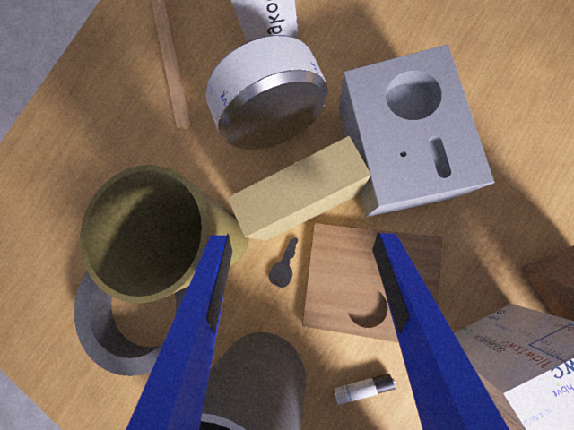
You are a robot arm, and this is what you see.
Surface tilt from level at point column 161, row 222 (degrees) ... 84°
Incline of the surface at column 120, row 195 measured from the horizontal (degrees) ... 84°
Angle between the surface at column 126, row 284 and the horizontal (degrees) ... 84°
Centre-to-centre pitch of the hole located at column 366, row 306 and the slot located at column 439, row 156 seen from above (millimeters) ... 110 mm
